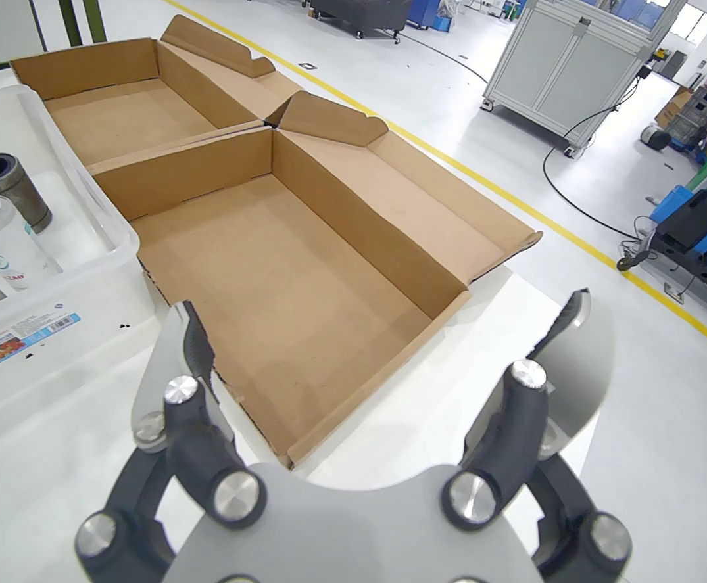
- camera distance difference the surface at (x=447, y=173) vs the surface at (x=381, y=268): 14 cm
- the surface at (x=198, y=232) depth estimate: 37 cm
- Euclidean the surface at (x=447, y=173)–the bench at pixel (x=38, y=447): 59 cm
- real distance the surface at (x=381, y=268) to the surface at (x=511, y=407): 31 cm
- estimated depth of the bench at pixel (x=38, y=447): 23 cm
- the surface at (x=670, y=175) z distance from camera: 274 cm
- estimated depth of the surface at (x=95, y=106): 47 cm
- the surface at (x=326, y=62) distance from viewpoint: 249 cm
